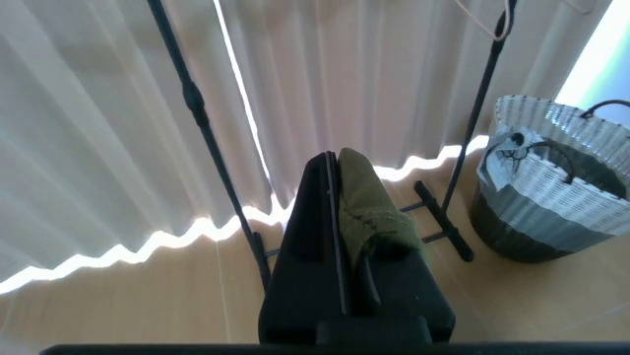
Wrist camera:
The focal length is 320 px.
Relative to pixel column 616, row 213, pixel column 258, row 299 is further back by 0.347 m.
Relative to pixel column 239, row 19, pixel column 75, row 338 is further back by 0.307 m.
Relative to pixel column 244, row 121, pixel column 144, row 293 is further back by 0.178 m.
